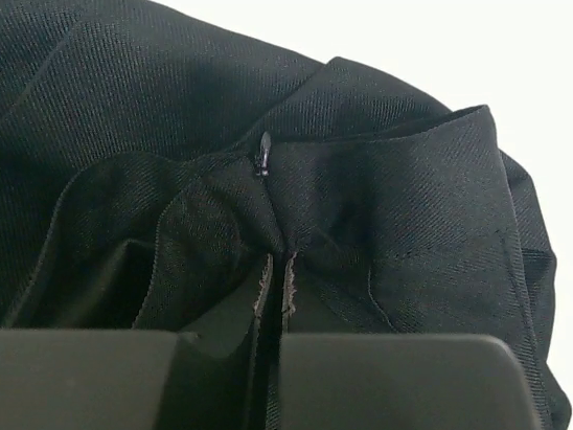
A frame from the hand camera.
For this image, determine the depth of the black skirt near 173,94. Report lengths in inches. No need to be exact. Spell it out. five inches
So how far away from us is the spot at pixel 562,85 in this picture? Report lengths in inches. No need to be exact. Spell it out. six inches
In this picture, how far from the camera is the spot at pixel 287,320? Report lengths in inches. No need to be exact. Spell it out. three inches
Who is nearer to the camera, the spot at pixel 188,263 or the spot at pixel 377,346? the spot at pixel 377,346
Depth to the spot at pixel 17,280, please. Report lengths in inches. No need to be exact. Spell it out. five inches
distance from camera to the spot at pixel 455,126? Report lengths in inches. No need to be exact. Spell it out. five inches
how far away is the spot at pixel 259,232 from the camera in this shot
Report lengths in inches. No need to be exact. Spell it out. five inches
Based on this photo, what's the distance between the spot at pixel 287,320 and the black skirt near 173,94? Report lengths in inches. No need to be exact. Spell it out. three inches
